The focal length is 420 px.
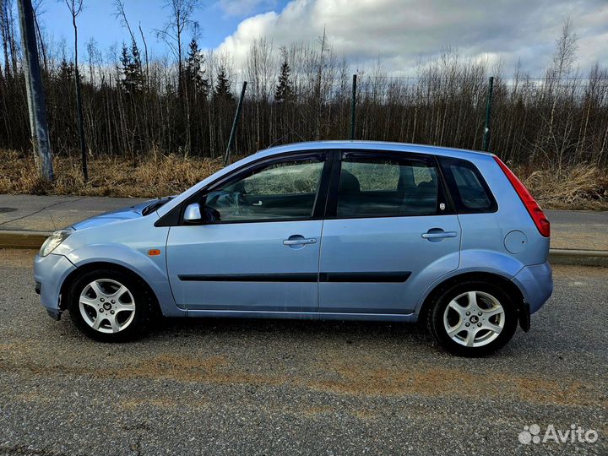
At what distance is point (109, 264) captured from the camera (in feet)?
10.6

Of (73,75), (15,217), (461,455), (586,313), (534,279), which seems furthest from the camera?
(73,75)

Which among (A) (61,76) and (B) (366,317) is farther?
(A) (61,76)

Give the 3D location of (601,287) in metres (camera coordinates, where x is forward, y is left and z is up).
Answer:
(4.99, -3.56, -0.71)

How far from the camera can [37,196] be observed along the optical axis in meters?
9.50

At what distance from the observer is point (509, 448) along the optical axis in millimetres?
2236

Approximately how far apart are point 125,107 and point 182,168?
5558 mm

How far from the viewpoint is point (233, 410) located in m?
2.53

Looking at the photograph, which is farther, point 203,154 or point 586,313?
point 203,154

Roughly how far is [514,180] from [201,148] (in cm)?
1295

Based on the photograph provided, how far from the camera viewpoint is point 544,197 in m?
9.60

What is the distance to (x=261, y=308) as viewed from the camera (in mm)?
3262

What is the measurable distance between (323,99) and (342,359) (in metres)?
10.8

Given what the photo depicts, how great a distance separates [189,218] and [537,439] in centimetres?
262

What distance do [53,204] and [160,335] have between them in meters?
6.60

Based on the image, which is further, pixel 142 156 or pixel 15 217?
pixel 142 156

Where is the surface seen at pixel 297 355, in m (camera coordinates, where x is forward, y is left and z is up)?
(3.23, 0.05, -0.99)

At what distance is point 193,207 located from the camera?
10.3ft

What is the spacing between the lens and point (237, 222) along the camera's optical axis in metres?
3.21

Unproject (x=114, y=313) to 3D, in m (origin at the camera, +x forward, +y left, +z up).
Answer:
(3.30, 1.50, -0.68)

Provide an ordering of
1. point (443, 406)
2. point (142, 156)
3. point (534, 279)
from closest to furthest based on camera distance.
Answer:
point (443, 406) < point (534, 279) < point (142, 156)

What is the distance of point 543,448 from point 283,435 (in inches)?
55.2

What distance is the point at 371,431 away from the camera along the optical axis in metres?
2.36
